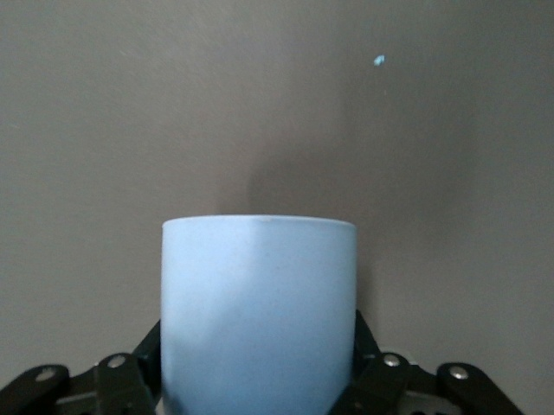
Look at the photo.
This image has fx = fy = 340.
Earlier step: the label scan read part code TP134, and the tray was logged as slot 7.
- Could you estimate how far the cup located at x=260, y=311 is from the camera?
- Around 95 millimeters
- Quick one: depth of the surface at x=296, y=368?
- Around 97 millimeters
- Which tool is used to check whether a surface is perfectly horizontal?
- A spirit level
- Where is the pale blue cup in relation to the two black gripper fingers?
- Between them
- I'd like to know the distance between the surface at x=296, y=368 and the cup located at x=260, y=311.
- Around 20 millimeters
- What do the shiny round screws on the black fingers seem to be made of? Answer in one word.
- Metal
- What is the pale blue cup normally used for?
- It is normally used for holding drinks.
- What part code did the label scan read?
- The label scan read part code TP134.
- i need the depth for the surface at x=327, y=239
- Around 104 millimeters
